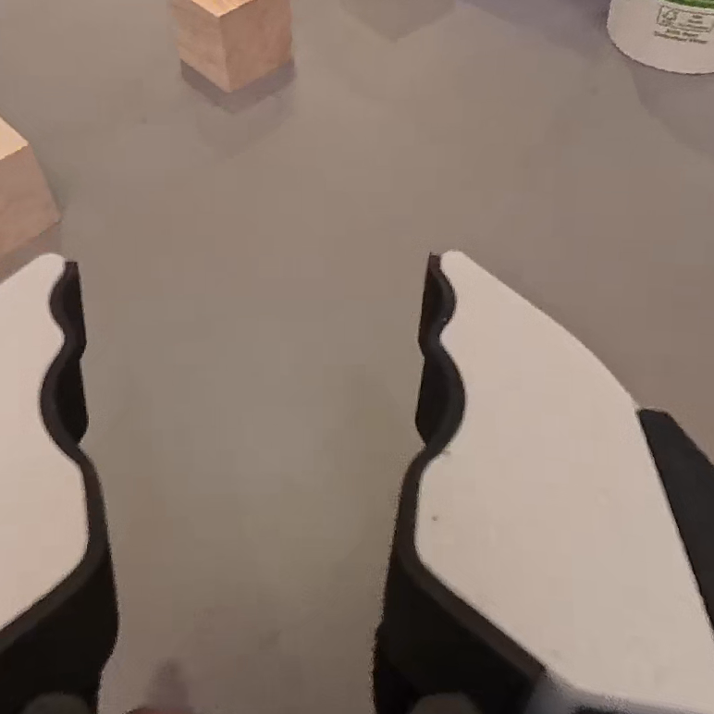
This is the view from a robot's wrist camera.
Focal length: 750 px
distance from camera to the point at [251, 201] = 28.4 cm
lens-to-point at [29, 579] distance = 6.7 cm
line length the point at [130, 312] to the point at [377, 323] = 8.6 cm
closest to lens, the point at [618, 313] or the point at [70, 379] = The point at [70, 379]
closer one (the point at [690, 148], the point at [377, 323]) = The point at [377, 323]
